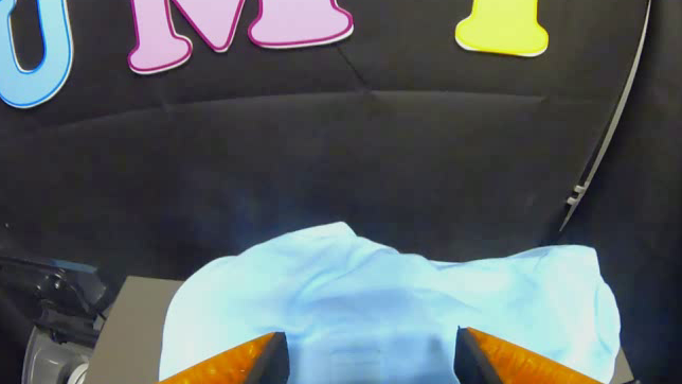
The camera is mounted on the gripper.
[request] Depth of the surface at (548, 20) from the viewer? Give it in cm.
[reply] 40.8 cm
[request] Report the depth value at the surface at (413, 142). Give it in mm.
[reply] 559 mm
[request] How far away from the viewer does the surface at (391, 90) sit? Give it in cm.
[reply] 50.0 cm
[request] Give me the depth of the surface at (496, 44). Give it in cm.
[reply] 44.3 cm
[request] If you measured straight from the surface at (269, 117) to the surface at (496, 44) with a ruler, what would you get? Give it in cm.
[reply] 37.4 cm
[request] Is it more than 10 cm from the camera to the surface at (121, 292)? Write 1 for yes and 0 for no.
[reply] 1
